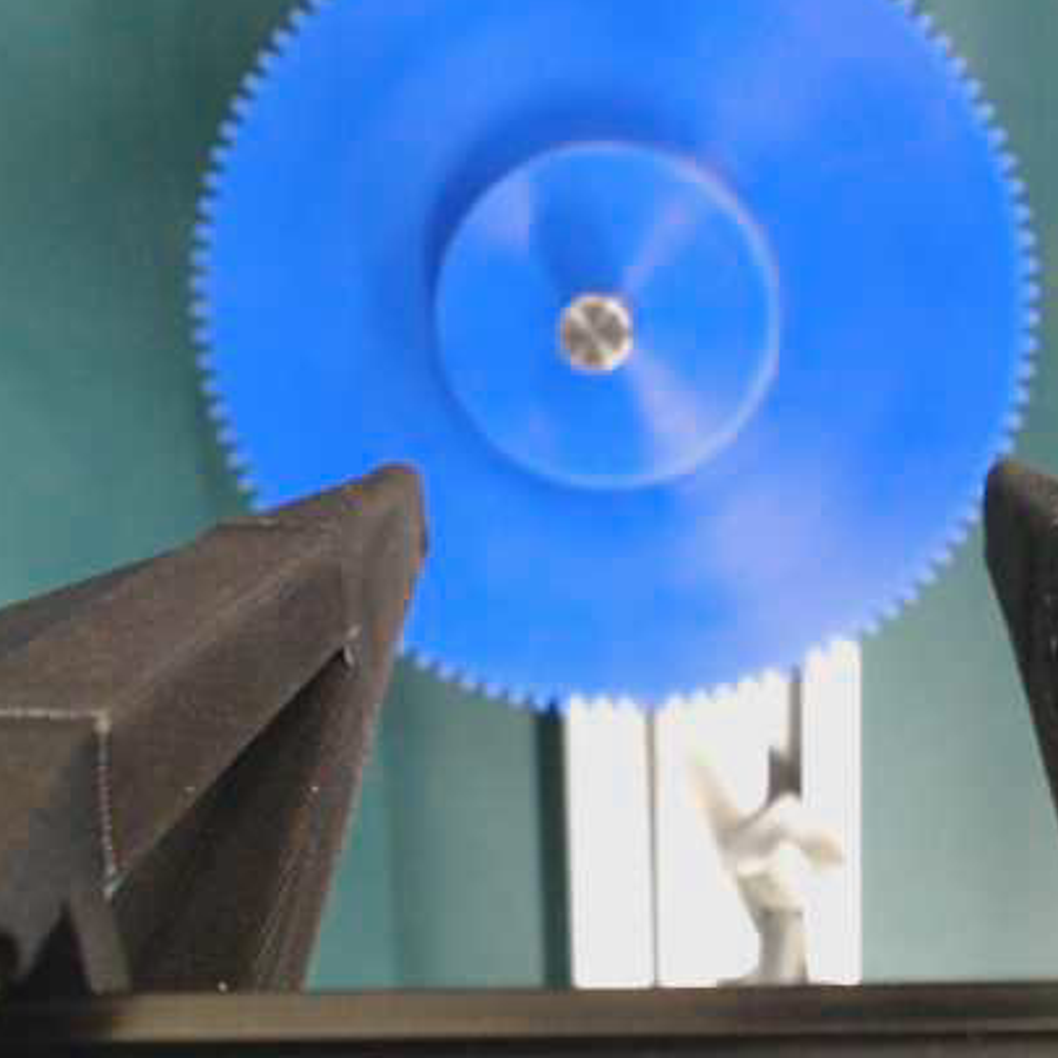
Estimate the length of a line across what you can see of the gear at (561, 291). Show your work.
Real size ≈ 15.4 cm
Edges: (196, 301), (1027, 280)
Size in pixels = sqrt((1027 - 196)^2 + (301 - 280)^2) = 831 px
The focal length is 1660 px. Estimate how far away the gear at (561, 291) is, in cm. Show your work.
Depth = focal length * real size / size in pixels = 1660 * 15.4 / 831 = 30.8 cm
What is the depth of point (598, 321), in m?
0.280
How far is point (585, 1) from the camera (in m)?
0.295
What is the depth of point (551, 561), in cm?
31.4
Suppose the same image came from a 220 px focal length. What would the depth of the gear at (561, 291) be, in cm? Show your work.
Depth = focal length * real size / size in pixels = 220 * 15.4 / 831 = 4.1 cm
